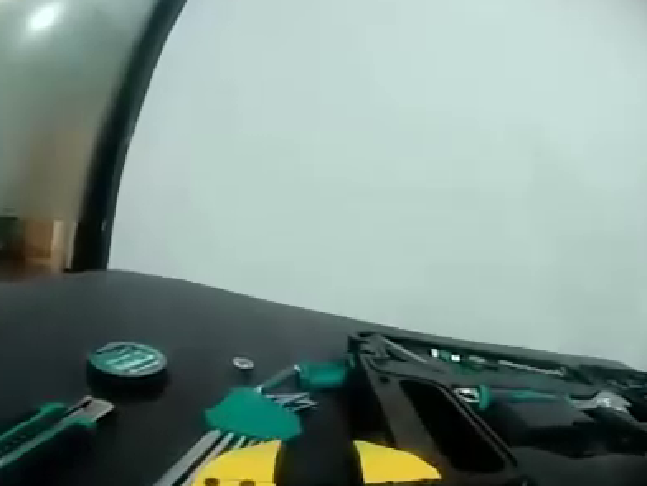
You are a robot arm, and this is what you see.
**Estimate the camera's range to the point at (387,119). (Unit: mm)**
627

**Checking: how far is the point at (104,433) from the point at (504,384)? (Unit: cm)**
25.7

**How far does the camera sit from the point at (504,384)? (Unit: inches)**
8.6

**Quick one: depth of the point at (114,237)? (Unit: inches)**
24.9

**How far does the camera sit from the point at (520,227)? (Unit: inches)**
24.4

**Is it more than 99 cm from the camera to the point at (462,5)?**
Nope.

